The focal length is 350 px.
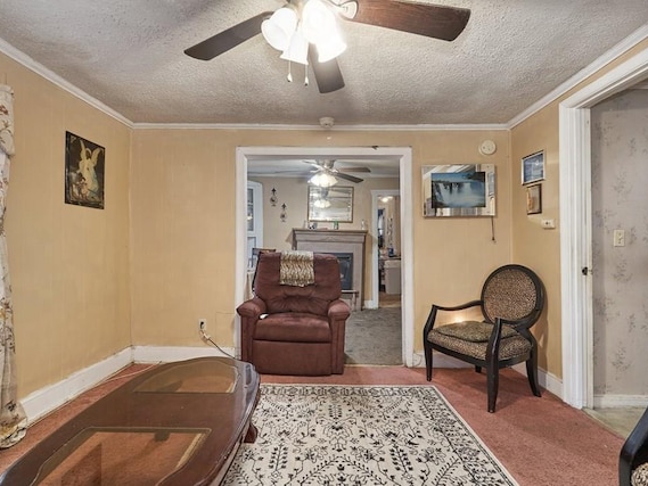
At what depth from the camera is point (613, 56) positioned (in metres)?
2.07

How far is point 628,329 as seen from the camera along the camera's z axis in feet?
8.10

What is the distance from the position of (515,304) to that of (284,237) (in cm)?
390

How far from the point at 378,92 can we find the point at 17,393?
301 cm

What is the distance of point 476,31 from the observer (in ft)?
6.05

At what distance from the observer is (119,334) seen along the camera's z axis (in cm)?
307

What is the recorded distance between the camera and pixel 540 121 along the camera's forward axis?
9.19 ft

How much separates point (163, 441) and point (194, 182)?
8.18 feet

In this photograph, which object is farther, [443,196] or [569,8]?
[443,196]

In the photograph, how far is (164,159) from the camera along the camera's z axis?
10.7 feet

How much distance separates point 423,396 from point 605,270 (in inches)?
61.1

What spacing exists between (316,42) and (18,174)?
6.36ft

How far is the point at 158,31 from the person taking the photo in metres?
1.81

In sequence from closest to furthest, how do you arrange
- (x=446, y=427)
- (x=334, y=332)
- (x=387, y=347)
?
(x=446, y=427) < (x=334, y=332) < (x=387, y=347)

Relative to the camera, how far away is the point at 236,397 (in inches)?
62.5

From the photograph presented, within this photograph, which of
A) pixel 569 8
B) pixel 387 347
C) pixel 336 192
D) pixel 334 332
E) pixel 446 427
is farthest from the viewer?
pixel 336 192

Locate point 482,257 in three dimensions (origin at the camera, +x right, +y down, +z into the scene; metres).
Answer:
(1.47, 0.14, 3.28)

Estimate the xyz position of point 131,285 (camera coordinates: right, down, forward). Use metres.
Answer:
(-1.83, 0.40, 3.27)

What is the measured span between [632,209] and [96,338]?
161 inches

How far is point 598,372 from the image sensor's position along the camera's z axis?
250cm

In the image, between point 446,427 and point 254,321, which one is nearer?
point 446,427

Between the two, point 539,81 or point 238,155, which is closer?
point 539,81

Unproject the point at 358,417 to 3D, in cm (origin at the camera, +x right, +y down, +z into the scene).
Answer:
(22, 111, 223)
